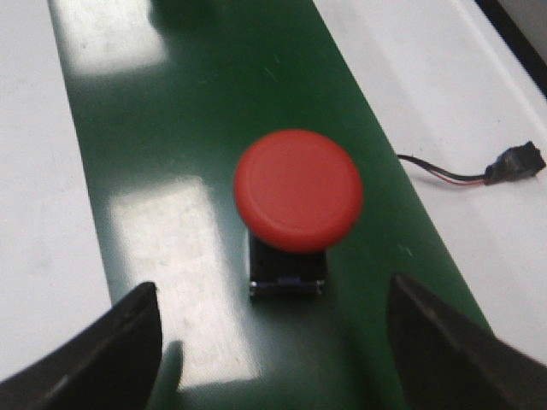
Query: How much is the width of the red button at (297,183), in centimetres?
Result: 3.7 centimetres.
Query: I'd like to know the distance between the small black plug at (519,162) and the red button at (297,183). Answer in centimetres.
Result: 23.4 centimetres.
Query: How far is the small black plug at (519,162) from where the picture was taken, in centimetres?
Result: 28.9 centimetres.
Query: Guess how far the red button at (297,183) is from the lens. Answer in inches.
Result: 4.8 inches.
